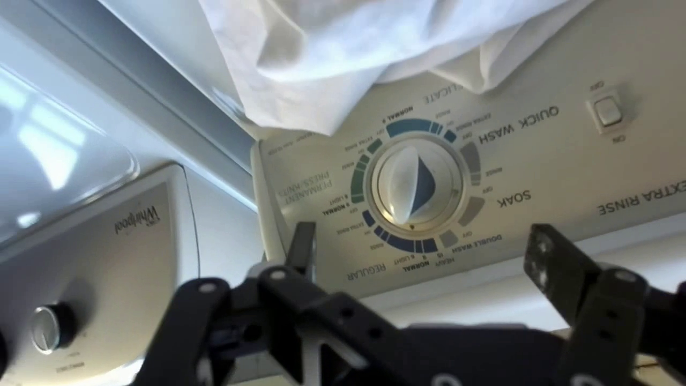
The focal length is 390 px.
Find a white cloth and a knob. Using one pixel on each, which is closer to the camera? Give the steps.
White cloth: at (311, 50), depth: about 16.6 cm
Knob: at (53, 320), depth: about 41.9 cm
Comparison: 16.6 < 41.9
Answer: white cloth
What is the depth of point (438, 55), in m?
0.228
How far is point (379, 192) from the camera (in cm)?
28.0
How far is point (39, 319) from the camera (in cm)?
42.9
